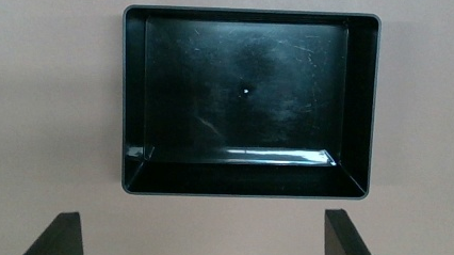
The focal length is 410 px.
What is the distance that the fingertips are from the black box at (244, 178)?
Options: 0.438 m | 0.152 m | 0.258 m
0.438 m
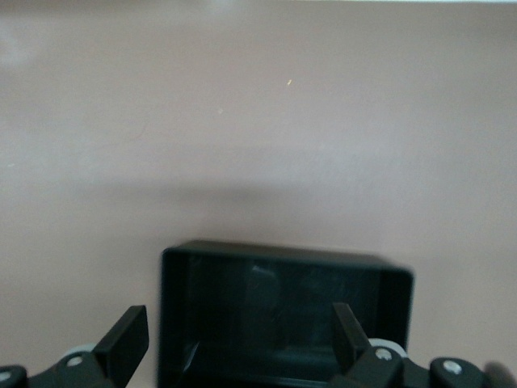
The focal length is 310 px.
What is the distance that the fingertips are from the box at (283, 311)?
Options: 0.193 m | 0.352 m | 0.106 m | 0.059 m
0.352 m
